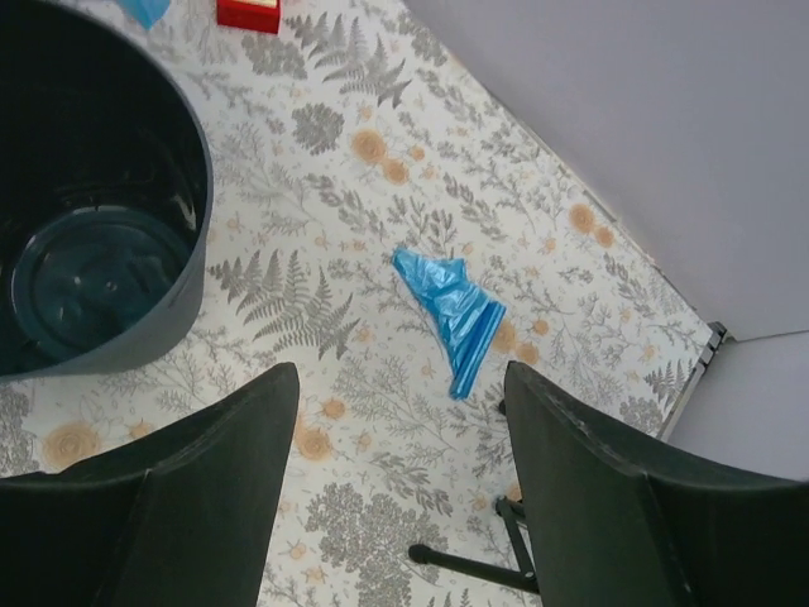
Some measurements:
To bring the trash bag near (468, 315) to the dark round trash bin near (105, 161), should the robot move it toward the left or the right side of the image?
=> left
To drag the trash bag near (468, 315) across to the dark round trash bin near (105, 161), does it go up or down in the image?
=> up
